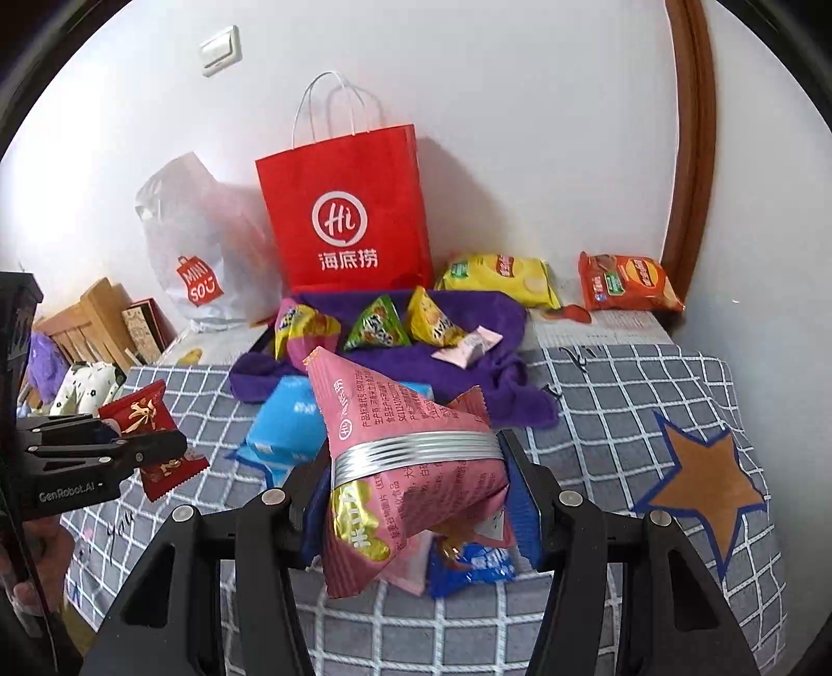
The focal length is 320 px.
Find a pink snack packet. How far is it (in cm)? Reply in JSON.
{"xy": [379, 510], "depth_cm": 7.1}
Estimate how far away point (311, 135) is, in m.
0.409
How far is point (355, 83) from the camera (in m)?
0.350
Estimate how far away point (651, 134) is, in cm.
33.4
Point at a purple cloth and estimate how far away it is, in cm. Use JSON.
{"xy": [515, 402], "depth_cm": 29.0}
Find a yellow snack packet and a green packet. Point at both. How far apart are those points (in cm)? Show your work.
Yellow snack packet: at (521, 277), depth ~ 46.5 cm
Green packet: at (379, 327), depth ~ 38.9 cm
Gap across the image ~ 22.0 cm
Depth gap = 46.5 - 38.9 = 7.6 cm
Distance = sqrt(gap across the image**2 + depth gap**2) = sqrt(22.0**2 + 7.6**2) = 23.3 cm
